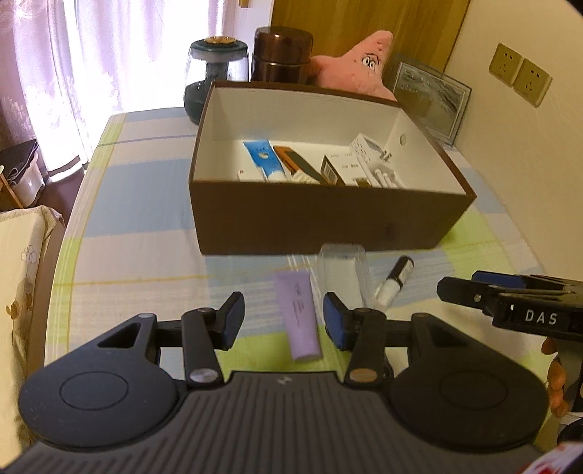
Operator: How far into the scene is the blue tube located at <264, 160>, counting from the camera?
Robot: approx. 421 millimetres
Operator: Which lies at a shorter distance from the camera: the small black-and-white bottle located at <395, 283> or the brown canister located at <282, 55>?
Robot: the small black-and-white bottle
Operator: How far into the scene is the spot at pixel <272, 320>, counting from the camera?
Robot: approx. 281 millimetres
Operator: What margin of depth does the pink star plush located at <361, 62> have over the brown box located at <313, 222>?
Robot: approx. 182 millimetres
Operator: Estimate how far from the lens the spot at pixel <343, 202> is.
Robot: approx. 266 millimetres
